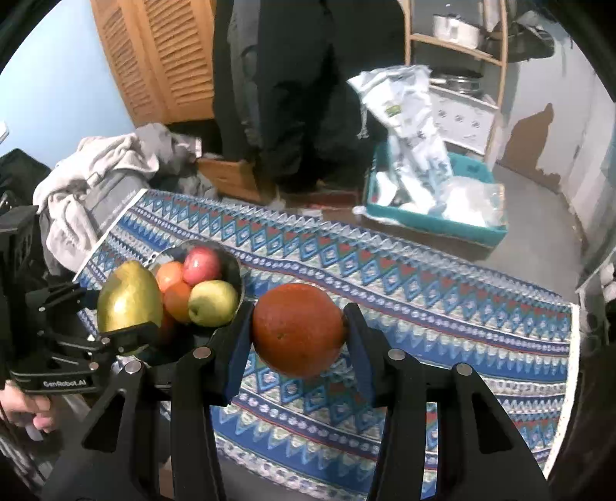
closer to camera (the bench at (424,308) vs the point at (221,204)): the bench at (424,308)
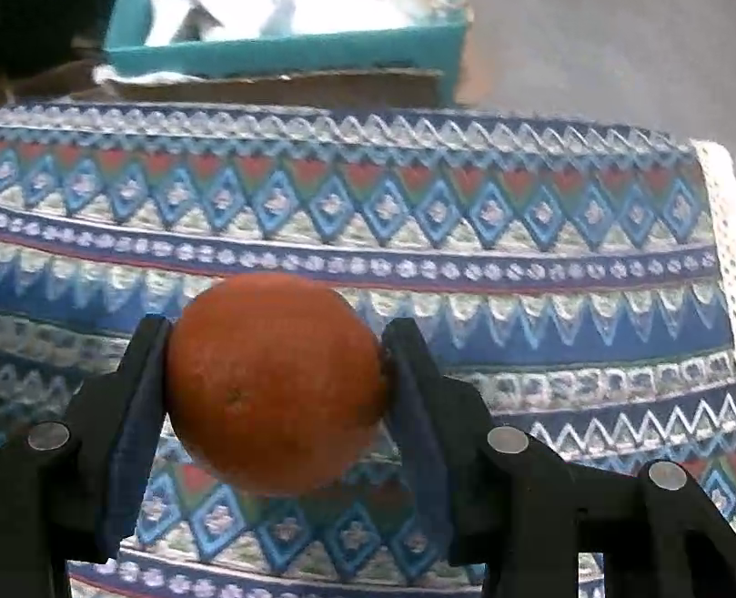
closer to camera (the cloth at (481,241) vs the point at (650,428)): the point at (650,428)
